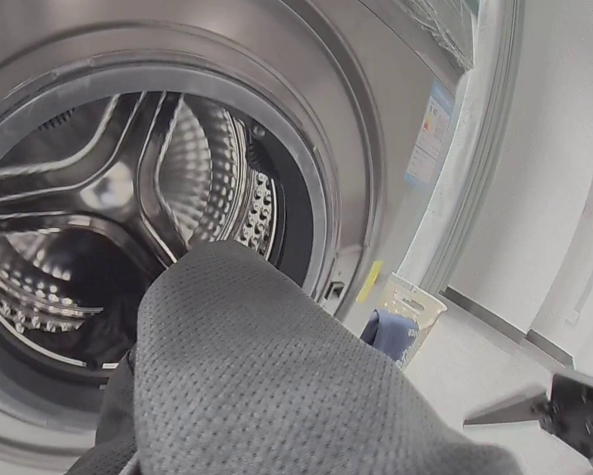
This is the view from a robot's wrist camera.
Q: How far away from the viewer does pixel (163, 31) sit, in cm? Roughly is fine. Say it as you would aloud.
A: fourteen centimetres
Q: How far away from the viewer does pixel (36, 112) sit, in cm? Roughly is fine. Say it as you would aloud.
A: eleven centimetres
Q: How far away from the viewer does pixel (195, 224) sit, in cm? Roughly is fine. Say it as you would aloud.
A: fifty-three centimetres
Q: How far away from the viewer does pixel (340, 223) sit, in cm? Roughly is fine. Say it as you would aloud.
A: thirty-one centimetres
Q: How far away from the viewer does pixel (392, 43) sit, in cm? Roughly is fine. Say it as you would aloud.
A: twenty-five centimetres
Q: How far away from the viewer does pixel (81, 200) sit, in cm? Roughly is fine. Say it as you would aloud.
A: thirty-seven centimetres
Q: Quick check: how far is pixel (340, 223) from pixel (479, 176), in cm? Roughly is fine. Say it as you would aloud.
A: two hundred five centimetres
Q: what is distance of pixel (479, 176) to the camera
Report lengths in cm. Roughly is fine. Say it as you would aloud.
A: one hundred ninety-four centimetres
